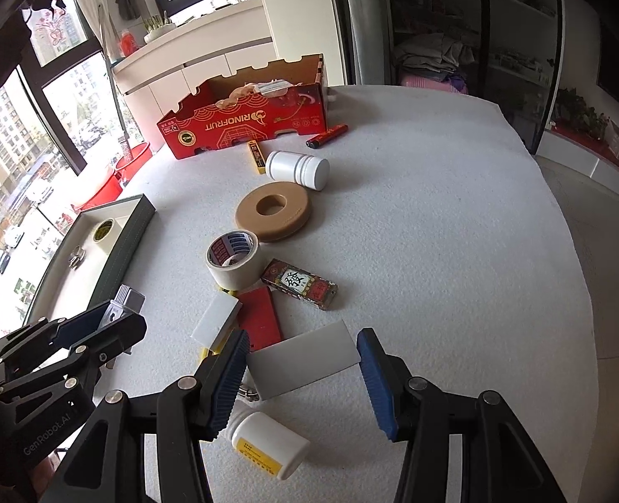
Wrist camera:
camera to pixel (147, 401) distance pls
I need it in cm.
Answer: 6.3 centimeters
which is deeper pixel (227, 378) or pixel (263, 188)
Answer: pixel (263, 188)
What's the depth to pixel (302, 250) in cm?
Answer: 24.8 centimeters
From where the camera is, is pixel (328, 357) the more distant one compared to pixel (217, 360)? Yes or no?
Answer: yes
